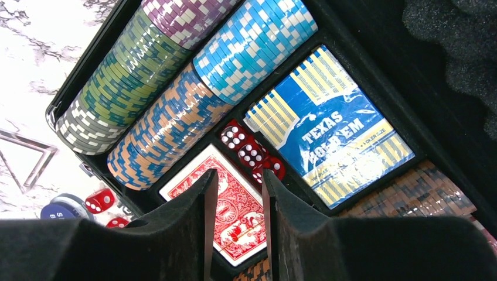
The separation between the fingertips and the small red die near (x=233, y=134) measures 3.5 cm.
